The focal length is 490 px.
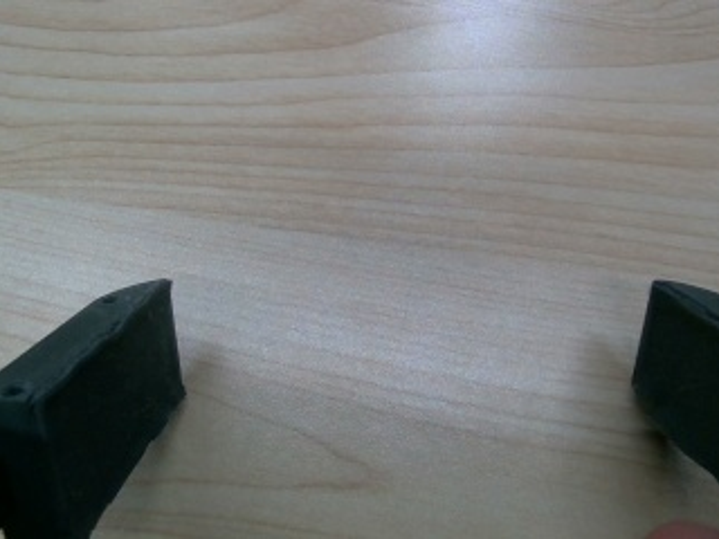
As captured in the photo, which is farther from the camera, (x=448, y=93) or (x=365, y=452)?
(x=448, y=93)

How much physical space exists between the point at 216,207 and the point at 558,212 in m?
0.083

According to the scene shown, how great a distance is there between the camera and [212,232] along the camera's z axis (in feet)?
0.379

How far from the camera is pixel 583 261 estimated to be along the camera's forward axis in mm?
112

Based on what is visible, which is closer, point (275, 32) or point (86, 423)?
point (86, 423)

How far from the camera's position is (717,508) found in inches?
3.29

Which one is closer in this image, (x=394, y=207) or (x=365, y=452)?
(x=365, y=452)

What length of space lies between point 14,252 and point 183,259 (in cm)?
4.0

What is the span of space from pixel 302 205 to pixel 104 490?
7.3 centimetres

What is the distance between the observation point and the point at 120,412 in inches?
2.74

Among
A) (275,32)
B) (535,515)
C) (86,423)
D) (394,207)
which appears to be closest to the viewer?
(86,423)

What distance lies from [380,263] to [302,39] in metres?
0.078

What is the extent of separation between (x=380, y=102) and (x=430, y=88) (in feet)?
0.049

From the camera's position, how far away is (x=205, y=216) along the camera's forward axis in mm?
117

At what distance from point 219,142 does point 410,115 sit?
0.051m

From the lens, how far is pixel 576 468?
9.3 centimetres

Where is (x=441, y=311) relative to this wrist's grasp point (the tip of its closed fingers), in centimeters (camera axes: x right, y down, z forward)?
(0.8, 0.1, -0.5)

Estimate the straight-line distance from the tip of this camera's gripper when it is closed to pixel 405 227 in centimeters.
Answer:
1.9

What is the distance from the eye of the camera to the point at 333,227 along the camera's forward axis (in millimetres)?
116

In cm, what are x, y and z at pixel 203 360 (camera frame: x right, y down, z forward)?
(-3.3, 1.9, 10.2)

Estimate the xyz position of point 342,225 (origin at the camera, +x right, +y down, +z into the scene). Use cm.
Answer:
(-0.4, -1.0, 11.6)

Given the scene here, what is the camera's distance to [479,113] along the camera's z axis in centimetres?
13.2

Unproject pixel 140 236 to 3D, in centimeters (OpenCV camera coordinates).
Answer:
(-5.2, -0.8, 11.5)

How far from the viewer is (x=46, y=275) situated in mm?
111

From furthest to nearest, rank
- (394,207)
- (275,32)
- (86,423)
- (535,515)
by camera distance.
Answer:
(275,32) > (394,207) > (535,515) > (86,423)

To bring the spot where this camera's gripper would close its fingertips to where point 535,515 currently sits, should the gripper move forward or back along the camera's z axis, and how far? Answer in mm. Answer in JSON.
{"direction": "back", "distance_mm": 23}

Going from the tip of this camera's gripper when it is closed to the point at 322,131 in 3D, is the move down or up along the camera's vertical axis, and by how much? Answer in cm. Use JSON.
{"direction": "up", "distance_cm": 4.5}
